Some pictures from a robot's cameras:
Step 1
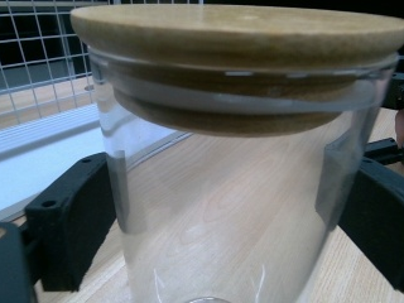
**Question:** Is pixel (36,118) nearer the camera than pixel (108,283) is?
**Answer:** no

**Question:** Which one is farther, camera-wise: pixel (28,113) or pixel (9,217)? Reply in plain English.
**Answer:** Of pixel (28,113) and pixel (9,217), the one sitting further away is pixel (28,113).

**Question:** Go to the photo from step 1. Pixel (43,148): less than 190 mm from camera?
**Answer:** no

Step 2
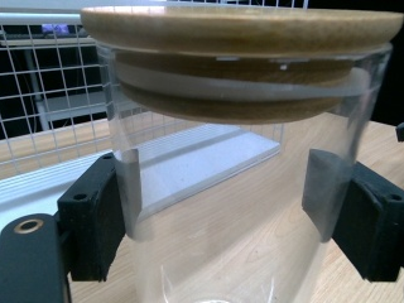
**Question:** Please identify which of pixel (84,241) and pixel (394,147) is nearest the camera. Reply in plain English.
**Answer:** Depth-wise, of pixel (84,241) and pixel (394,147), the nearer is pixel (84,241).

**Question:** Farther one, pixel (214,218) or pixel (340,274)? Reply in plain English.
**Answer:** Depth comparison of pixel (214,218) and pixel (340,274): the farther is pixel (340,274).

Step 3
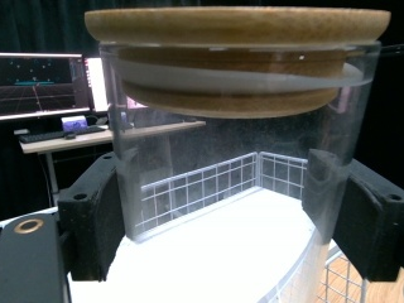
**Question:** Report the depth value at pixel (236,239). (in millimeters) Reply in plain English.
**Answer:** Pixel (236,239) lies at roughly 65 mm from the camera.

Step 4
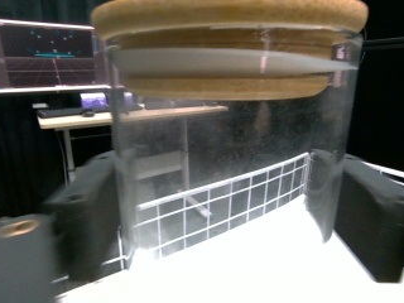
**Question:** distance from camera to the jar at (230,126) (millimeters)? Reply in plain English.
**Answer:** The camera is separated from the jar at (230,126) by 58 mm.

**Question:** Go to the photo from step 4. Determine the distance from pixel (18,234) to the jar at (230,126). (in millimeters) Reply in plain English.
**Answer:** The actual distance between pixel (18,234) and the jar at (230,126) is close to 55 mm.

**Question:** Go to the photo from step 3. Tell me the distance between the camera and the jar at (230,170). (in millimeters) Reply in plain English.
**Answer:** From where the picture was taken, the jar at (230,170) is about 59 mm away.

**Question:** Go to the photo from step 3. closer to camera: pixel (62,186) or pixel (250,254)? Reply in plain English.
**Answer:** Comparing pixel (62,186) and pixel (250,254), the smaller distance from the camera belongs to pixel (250,254).

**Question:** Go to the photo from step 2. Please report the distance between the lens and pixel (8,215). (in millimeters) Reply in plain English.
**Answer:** The camera is separated from pixel (8,215) by 268 mm.

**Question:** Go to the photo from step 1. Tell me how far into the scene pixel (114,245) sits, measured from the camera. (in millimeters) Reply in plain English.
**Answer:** The estimated depth of pixel (114,245) from the camera is 201 mm.

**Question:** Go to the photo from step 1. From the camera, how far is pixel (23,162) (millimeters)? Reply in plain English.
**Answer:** The range from the camera to pixel (23,162) is 265 mm.

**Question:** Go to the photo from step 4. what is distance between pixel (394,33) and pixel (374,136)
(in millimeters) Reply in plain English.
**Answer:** Straight-line distance, pixel (394,33) to pixel (374,136): 370 mm.

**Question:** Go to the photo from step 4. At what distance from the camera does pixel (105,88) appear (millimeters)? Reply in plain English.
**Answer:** Pixel (105,88) appears at a camera distance of 1572 mm.

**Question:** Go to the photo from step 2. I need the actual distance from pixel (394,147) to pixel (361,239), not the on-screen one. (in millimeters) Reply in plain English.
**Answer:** Pixel (394,147) and pixel (361,239) sit about 477 mm from each other.

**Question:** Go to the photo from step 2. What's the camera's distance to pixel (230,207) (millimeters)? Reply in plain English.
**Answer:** The depth at pixel (230,207) is 61 mm.

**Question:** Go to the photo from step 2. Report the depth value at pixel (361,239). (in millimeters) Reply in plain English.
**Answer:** Seen from the camera, pixel (361,239) lies at a depth of 78 mm.

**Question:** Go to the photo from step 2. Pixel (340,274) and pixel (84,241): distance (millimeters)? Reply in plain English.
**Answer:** The Euclidean distance from pixel (340,274) to pixel (84,241) measures 230 mm.

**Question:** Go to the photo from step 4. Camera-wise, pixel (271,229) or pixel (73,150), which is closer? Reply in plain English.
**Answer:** Between pixel (271,229) and pixel (73,150), the one more in the foreground is pixel (271,229).

